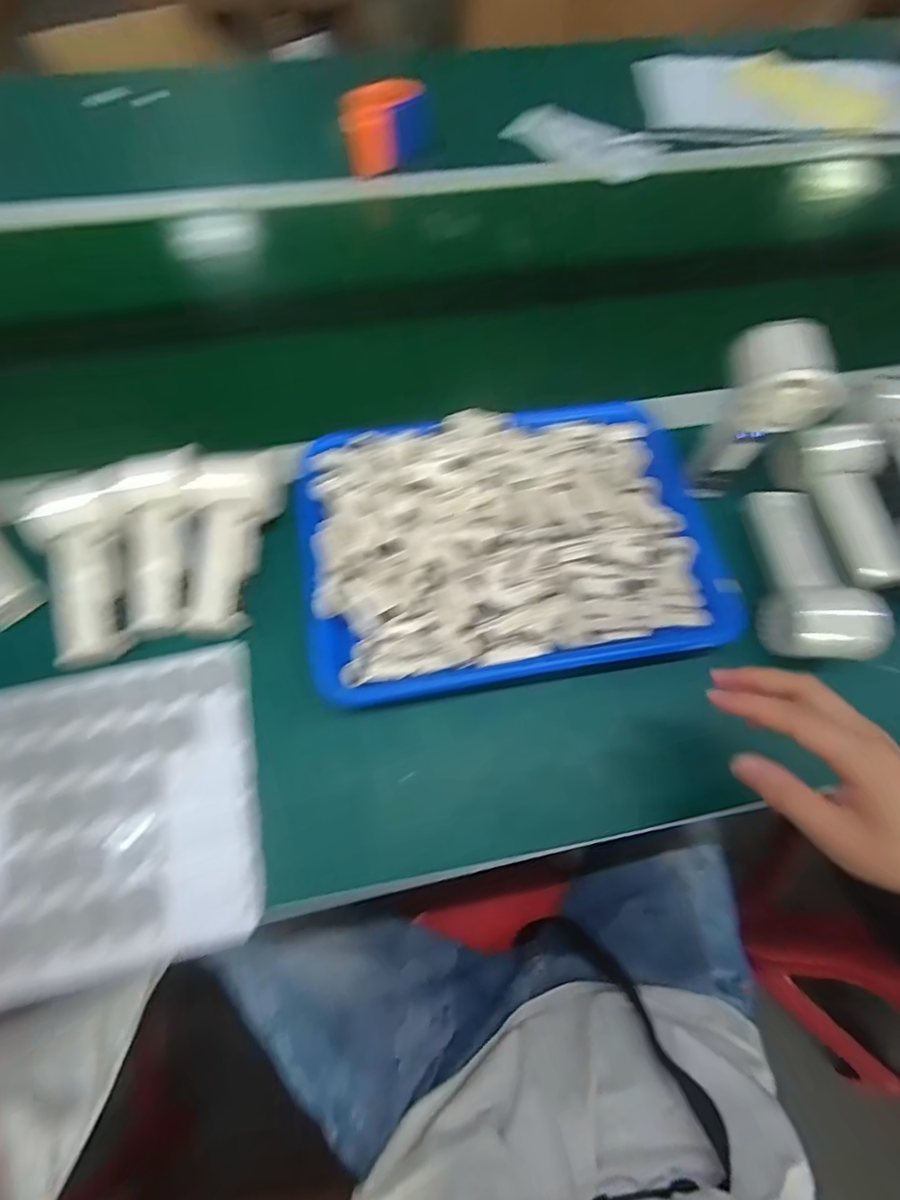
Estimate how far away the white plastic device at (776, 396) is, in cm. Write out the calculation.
Endpoints: (687, 471), (839, 370)
Physical size ~ 14.5 cm
Size in the image = sqrt((839 - 687)**2 + (471 - 370)**2) = 182 px
Focal length ~ 530 px
Depth = focal length * physical size / size in the image = 530 * 14.5 / 182 = 42.2 cm
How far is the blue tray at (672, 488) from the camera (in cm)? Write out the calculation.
Endpoints: (302, 595), (710, 524)
Physical size ~ 34.6 cm
Size in the image = sqrt((710 - 302)**2 + (595 - 524)**2) = 414 px
Depth = focal length * physical size / size in the image = 530 * 34.6 / 414 = 44.3 cm
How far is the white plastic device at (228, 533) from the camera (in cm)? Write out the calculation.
Endpoints: (234, 453), (230, 637)
Physical size ~ 15.0 cm
Size in the image = sqrt((234 - 230)**2 + (637 - 453)**2) = 184 px
Depth = focal length * physical size / size in the image = 530 * 15.0 / 184 = 43.2 cm
